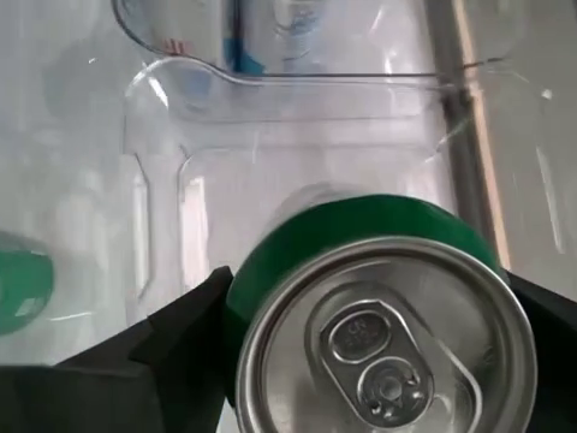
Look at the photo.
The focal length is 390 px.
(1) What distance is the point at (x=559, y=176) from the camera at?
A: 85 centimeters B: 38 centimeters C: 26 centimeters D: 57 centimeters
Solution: B: 38 centimeters
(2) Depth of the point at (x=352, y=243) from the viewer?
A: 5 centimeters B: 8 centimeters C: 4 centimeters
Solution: B: 8 centimeters
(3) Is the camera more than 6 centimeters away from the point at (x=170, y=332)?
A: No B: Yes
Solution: B: Yes
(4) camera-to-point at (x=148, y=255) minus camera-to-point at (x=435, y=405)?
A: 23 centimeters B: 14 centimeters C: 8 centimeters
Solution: A: 23 centimeters
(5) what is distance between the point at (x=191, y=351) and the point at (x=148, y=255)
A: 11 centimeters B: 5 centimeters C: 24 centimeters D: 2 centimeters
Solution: C: 24 centimeters
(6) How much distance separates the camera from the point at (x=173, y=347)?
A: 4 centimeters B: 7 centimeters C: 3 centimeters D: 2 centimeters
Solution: B: 7 centimeters
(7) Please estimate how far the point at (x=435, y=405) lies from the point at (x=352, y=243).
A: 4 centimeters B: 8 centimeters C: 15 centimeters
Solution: A: 4 centimeters
